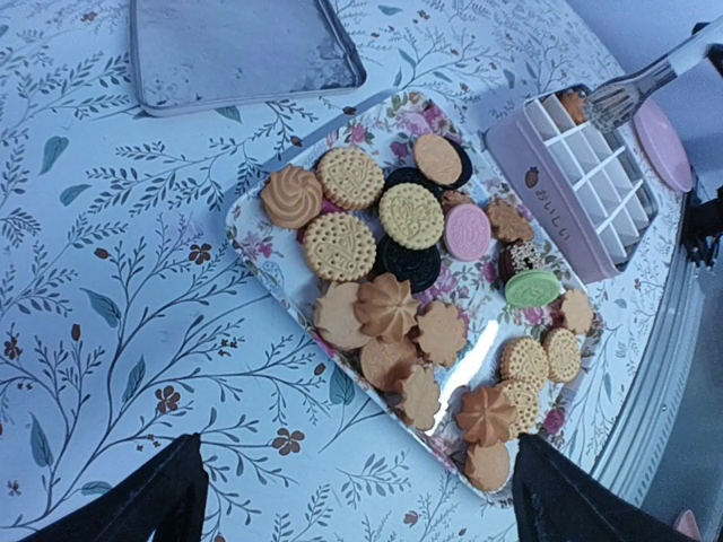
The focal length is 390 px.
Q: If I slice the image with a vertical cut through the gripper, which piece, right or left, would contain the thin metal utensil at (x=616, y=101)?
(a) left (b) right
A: b
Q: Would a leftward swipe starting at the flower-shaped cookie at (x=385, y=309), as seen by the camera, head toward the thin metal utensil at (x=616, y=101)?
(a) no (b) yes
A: a
